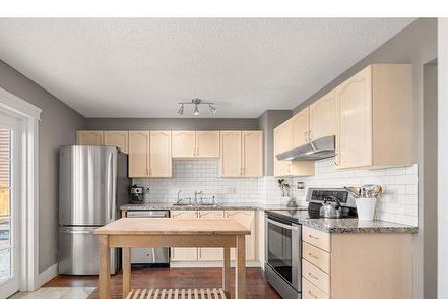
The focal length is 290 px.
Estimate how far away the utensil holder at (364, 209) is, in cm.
239.6
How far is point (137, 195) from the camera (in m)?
4.680
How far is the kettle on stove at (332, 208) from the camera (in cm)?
270.7
